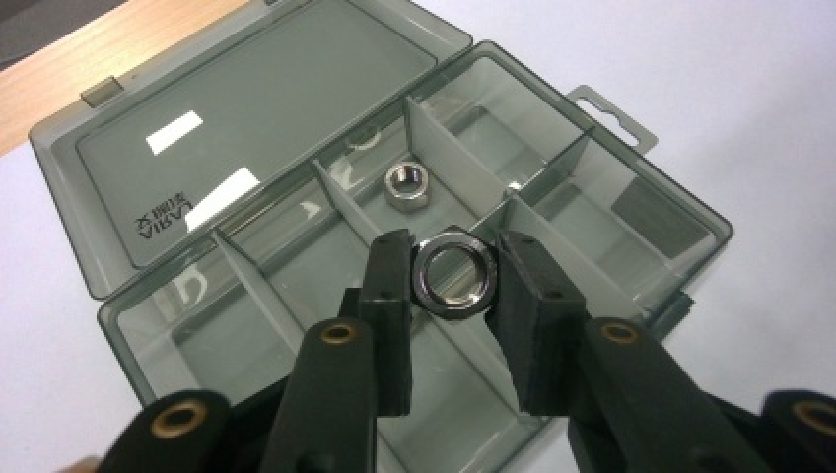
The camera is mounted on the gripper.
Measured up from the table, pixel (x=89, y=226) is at 20 mm.
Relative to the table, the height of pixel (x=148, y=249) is 20 mm.
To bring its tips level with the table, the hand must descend 78 mm.
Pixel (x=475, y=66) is 29 mm above the table.
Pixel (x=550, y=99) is 37 mm above the table.
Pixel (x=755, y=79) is 0 mm above the table.
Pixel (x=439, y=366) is 0 mm above the table.
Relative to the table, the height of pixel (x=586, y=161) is 22 mm.
